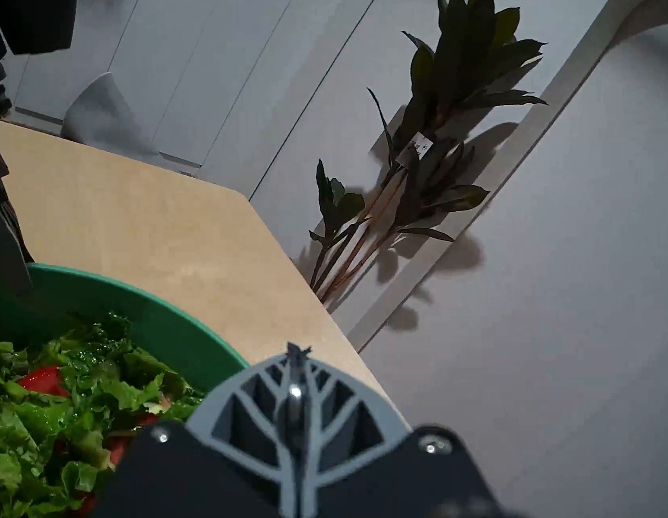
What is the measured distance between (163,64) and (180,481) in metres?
2.500

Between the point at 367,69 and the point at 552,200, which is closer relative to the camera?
the point at 552,200

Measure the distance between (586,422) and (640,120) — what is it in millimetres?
1015

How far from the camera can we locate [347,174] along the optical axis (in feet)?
6.587

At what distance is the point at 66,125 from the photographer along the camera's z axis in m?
1.961

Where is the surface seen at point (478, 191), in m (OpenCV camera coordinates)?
(0.475, -0.217, 1.281)

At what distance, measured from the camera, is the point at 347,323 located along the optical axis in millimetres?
1663

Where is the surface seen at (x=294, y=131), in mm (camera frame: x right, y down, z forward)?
(-231, -779, 2353)

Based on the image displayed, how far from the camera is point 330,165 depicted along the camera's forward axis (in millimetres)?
2102

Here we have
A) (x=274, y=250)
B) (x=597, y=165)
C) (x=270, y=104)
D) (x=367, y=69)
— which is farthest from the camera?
(x=270, y=104)

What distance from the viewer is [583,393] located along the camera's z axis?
1.230 metres

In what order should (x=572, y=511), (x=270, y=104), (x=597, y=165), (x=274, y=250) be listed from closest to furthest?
(x=274, y=250) < (x=572, y=511) < (x=597, y=165) < (x=270, y=104)

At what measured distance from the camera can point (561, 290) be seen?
4.367 ft

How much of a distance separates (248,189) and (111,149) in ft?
2.824

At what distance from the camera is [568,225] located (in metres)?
1.342

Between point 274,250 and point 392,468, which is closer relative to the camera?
point 392,468

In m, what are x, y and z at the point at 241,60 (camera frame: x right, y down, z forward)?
(-0.566, -1.246, 2.312)

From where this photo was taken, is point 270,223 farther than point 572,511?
Yes

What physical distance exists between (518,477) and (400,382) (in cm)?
57.2

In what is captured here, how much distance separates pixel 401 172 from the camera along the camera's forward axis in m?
1.453

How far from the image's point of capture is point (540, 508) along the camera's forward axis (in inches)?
44.28

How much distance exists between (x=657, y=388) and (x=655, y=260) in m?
0.413

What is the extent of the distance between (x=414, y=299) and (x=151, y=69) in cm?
191.1
